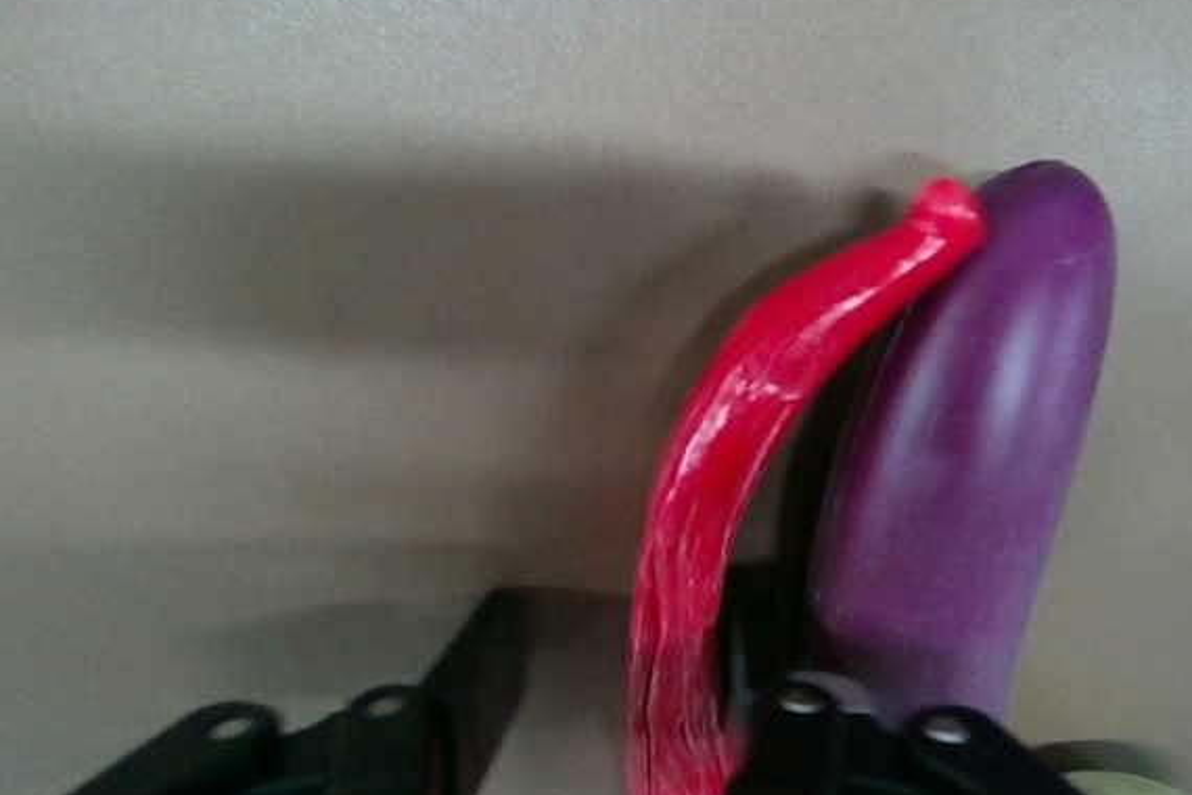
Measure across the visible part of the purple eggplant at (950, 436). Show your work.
Actual span ≈ 3.7 cm
Opposite edges: (856, 410), (1073, 471)
Span in pixels = √((1073 - 856)² + (471 - 410)²) = 225 px
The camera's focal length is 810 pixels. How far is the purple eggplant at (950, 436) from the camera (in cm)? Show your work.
Depth = focal length × actual span / span in pixels = 810 × 3.7 / 225 = 13.3 cm
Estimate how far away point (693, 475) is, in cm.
13.1
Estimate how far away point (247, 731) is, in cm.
10.7
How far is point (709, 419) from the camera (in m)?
0.129
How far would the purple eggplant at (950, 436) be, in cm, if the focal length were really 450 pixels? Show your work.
Depth = focal length × actual span / span in pixels = 450 × 3.7 / 225 = 7.4 cm
